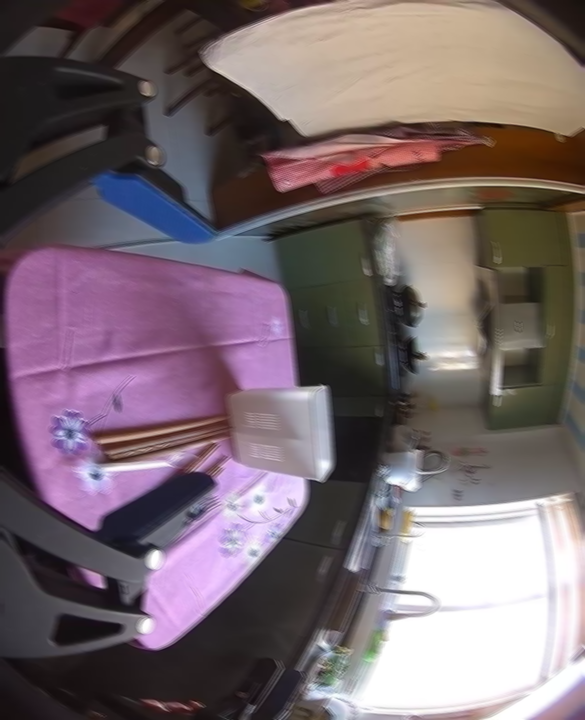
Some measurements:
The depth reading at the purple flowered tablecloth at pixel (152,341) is 33 centimeters.
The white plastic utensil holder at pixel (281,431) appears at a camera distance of 41 centimeters.
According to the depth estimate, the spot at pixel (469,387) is 221 centimeters from the camera.
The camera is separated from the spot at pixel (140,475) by 29 centimeters.
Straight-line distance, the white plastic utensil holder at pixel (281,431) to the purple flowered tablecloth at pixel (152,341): 23 centimeters.
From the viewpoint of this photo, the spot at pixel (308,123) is 84 centimeters away.
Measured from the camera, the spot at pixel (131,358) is 30 centimeters away.
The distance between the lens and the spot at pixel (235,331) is 49 centimeters.
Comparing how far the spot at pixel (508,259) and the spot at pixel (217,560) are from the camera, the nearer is the spot at pixel (217,560).
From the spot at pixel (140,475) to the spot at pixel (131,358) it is 15 centimeters.
